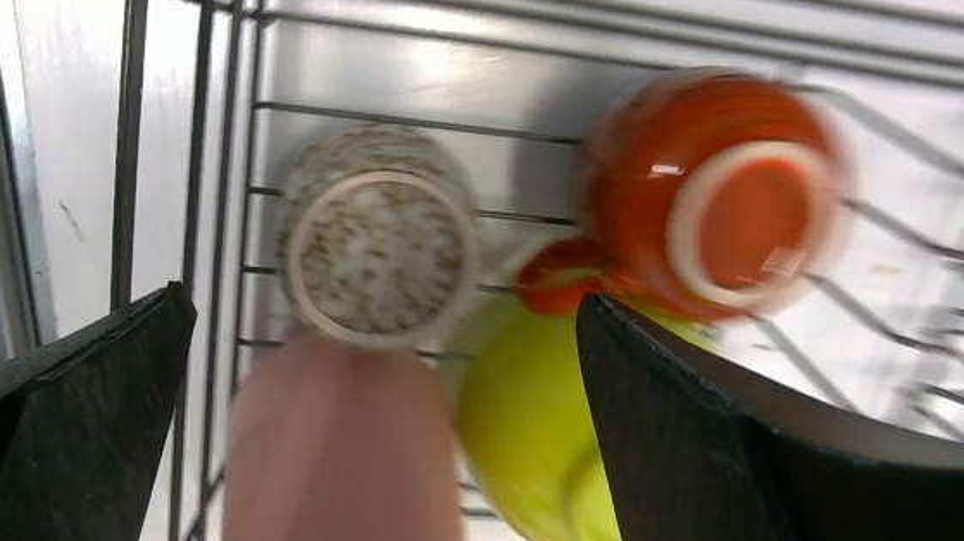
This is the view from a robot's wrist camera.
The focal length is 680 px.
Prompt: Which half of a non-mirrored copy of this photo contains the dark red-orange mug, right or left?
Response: right

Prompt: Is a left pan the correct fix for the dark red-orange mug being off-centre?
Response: no

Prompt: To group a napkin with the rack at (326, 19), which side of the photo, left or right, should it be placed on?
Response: left

